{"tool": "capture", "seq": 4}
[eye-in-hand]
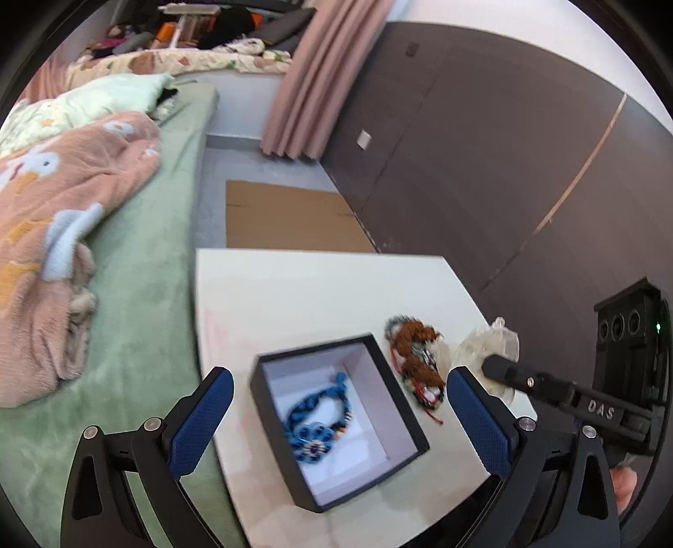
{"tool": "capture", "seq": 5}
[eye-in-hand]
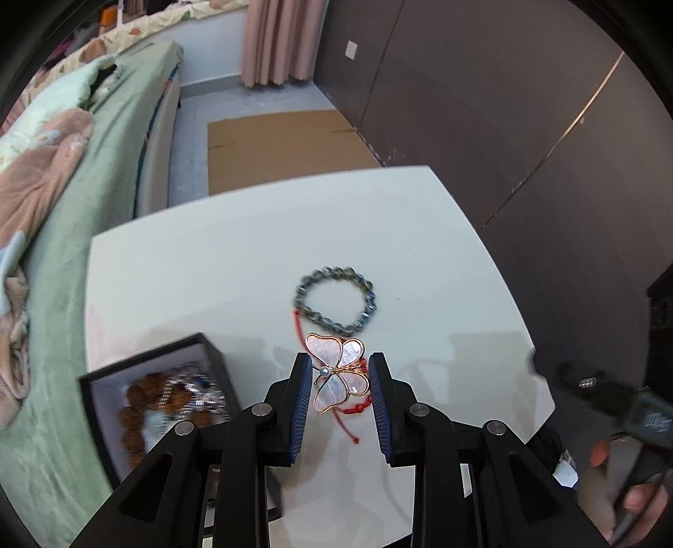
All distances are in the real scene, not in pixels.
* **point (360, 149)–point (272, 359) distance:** 106.2 centimeters
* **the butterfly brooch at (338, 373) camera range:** 18.5 centimeters
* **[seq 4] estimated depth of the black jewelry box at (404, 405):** 19.6 centimeters
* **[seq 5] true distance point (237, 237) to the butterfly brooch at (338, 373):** 14.9 centimeters
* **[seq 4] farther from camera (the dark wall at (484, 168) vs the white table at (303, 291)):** The dark wall
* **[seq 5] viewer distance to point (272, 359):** 18.9 centimeters
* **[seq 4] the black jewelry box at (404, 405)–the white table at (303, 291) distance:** 17.3 centimeters
